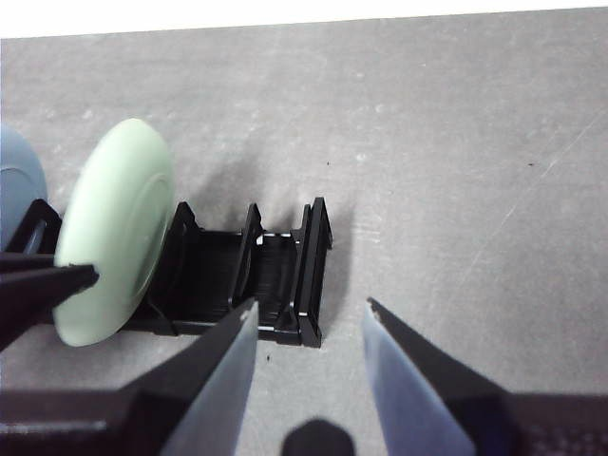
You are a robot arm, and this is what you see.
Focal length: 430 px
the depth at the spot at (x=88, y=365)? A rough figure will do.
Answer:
Approx. 42 cm.
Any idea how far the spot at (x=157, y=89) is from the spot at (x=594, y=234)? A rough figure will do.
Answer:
Approx. 59 cm.
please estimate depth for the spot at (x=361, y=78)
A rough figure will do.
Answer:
Approx. 59 cm.
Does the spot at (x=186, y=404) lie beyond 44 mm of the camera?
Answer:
Yep.
